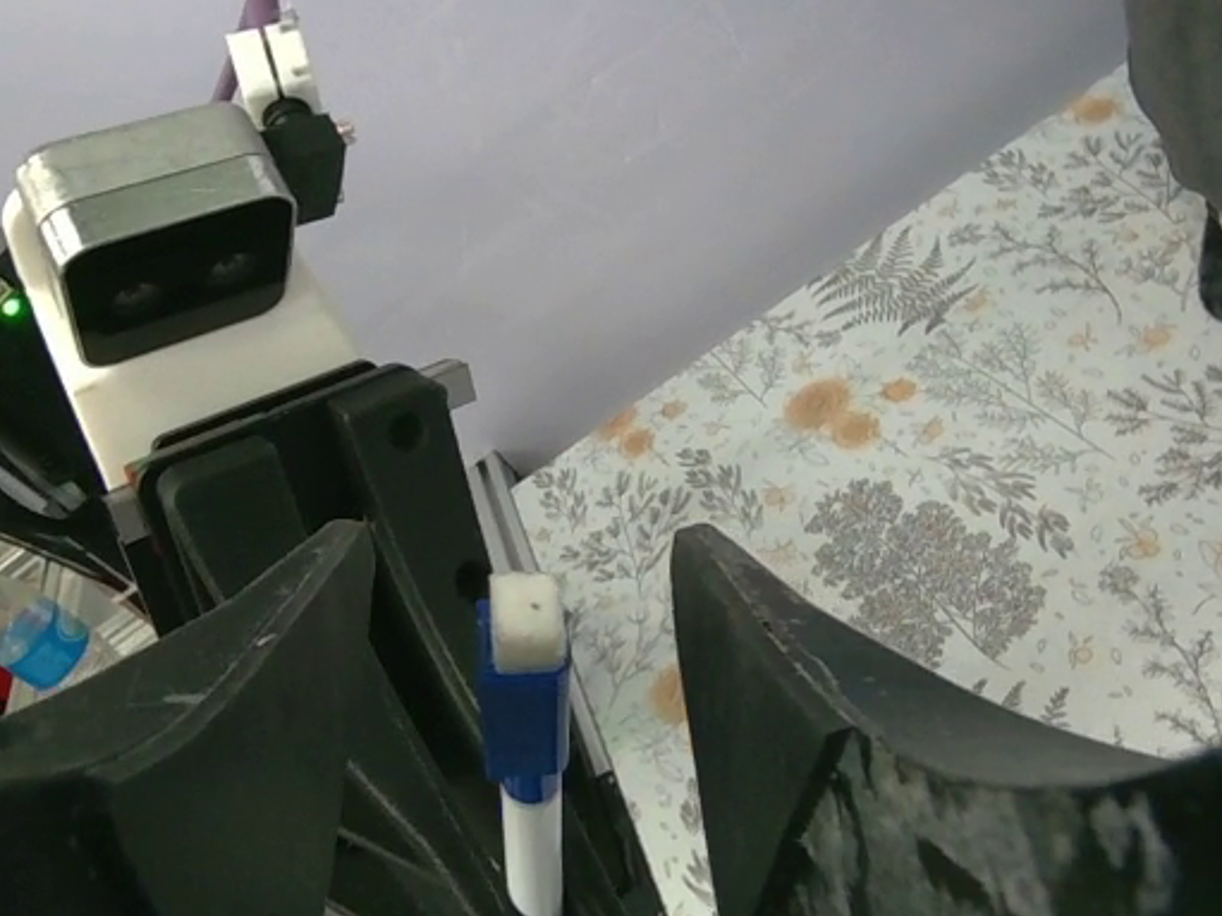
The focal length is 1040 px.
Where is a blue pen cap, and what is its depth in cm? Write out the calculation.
Position in the image: (527, 721)
Endpoints: (479, 701), (567, 701)
Apparent span = 567 - 479 = 88 px
Physical span: about 1.1 cm
Distance from the camera = focal length * physical span / apparent span = 1040 * 1.1 / 88 = 13.0 cm
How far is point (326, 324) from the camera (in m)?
0.217
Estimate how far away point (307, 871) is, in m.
0.104
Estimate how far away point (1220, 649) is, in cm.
45.9
